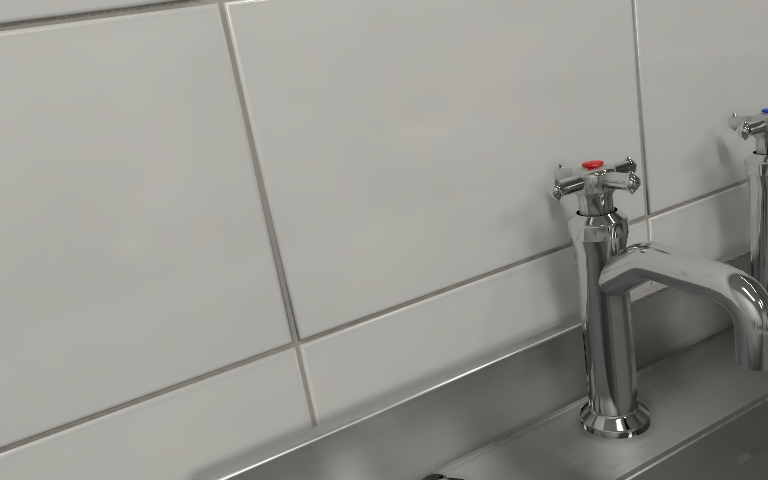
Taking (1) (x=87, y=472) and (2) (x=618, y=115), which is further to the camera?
(2) (x=618, y=115)

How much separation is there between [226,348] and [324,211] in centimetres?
9.9

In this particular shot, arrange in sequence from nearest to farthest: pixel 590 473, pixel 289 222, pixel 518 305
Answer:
pixel 289 222 < pixel 590 473 < pixel 518 305

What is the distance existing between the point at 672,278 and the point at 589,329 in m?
0.083

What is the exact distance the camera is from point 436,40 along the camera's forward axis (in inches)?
16.83

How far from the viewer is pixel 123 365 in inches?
14.61

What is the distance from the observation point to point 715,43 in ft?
1.788

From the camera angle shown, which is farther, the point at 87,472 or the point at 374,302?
the point at 374,302

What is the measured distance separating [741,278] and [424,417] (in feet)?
0.690

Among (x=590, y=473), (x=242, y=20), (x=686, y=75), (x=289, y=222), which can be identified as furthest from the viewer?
(x=686, y=75)

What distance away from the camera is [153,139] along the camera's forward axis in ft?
1.179

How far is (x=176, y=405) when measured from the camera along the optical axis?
0.389m

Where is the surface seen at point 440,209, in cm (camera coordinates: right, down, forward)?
(3.7, -2.0, 45.0)

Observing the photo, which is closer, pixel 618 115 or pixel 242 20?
pixel 242 20

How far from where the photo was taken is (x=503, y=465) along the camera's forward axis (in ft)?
1.499

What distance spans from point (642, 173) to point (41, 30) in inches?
16.62

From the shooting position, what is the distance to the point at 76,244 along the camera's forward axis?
0.350m

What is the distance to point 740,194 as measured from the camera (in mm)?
591

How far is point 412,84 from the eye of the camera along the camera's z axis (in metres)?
0.425

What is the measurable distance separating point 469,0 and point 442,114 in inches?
2.91

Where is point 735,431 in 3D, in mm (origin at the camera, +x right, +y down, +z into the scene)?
(243, 132, 470)

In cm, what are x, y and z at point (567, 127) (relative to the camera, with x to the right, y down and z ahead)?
(13.2, -8.1, 48.8)

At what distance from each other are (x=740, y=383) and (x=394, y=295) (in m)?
0.272
